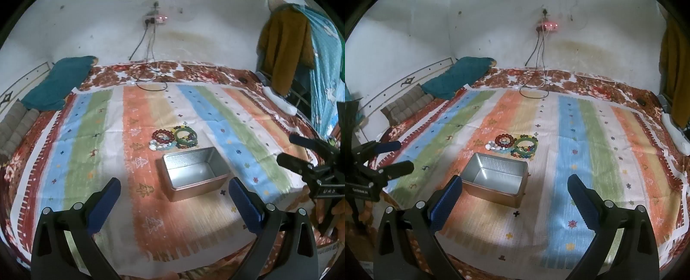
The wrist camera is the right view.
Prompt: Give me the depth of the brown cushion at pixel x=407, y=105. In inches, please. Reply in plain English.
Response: Looking through the camera, the brown cushion at pixel x=407, y=105 is about 25.1 inches away.

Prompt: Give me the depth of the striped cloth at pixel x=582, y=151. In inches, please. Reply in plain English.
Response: Looking through the camera, the striped cloth at pixel x=582, y=151 is about 15.7 inches away.

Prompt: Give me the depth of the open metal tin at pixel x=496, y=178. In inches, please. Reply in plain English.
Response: Looking through the camera, the open metal tin at pixel x=496, y=178 is about 13.3 inches away.

